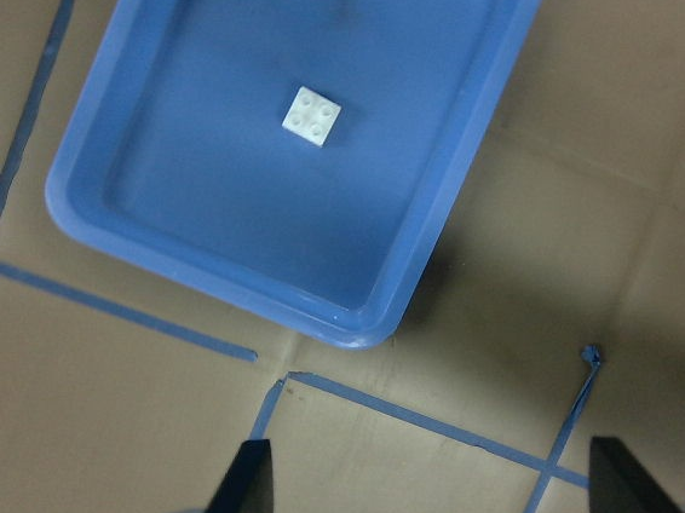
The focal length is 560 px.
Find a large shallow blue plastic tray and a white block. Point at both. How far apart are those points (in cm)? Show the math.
Large shallow blue plastic tray: at (178, 176), depth ≈ 41.9 cm
White block: at (310, 117), depth ≈ 41.6 cm
Difference in the image plane ≈ 10.8 cm
Depth difference = 41.9 - 41.6 = 0.3 cm
Straight-line distance = √(difference in the image plane² + depth difference²) = √(10.8² + 0.3²) = 10.8 cm
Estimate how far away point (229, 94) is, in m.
0.42
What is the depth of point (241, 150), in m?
0.42
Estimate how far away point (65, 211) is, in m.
0.37
